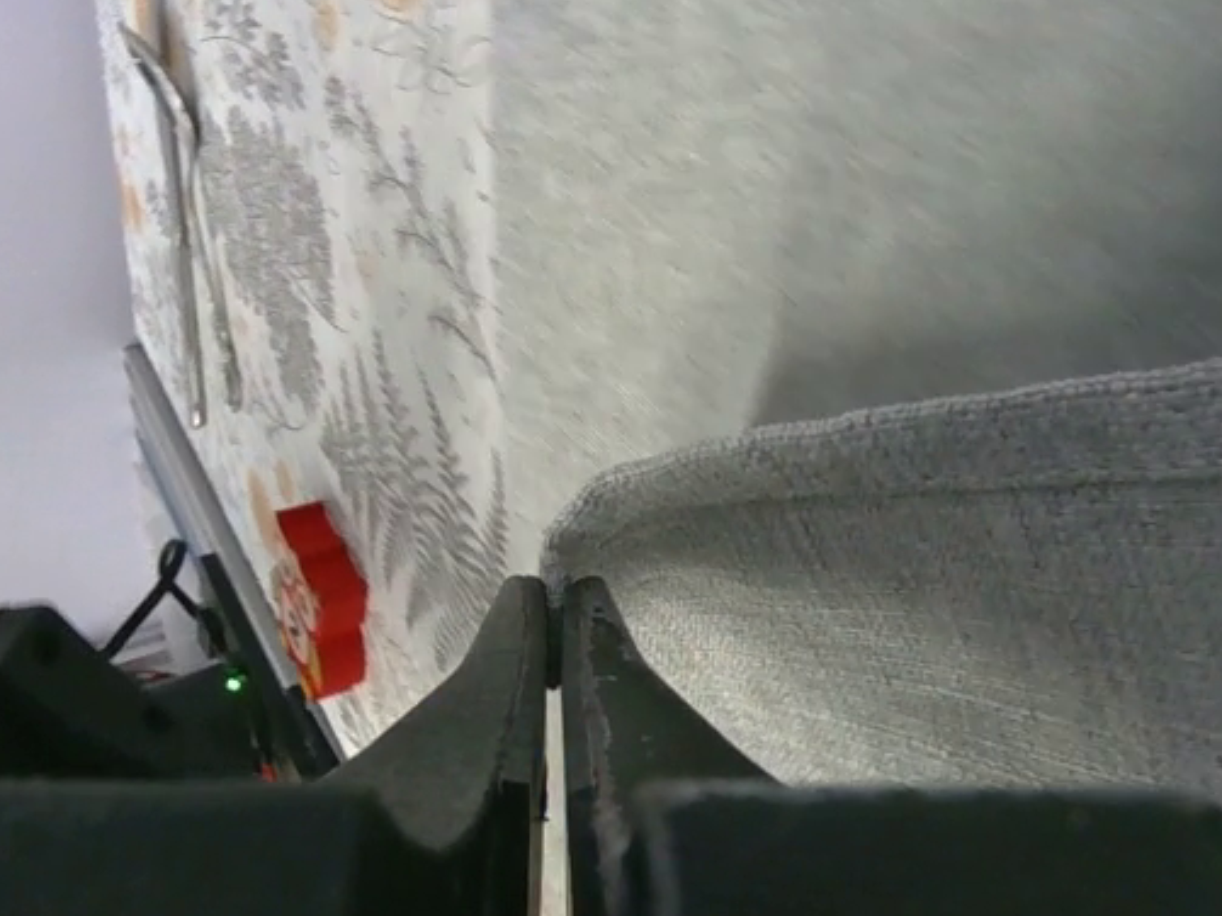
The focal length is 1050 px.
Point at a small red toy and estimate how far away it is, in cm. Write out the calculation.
Position in the image: (321, 591)
Endpoints: (320, 504), (320, 698)
Span in pixels = 698 − 504 = 194 px
Actual span ≈ 7.3 cm
Distance from the camera = focal length × actual span / span in pixels = 1050 × 7.3 / 194 = 39.5 cm
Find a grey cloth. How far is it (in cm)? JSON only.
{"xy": [1201, 579], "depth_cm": 10.0}
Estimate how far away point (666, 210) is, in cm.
17.5
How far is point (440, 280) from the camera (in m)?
0.260
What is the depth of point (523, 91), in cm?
20.6
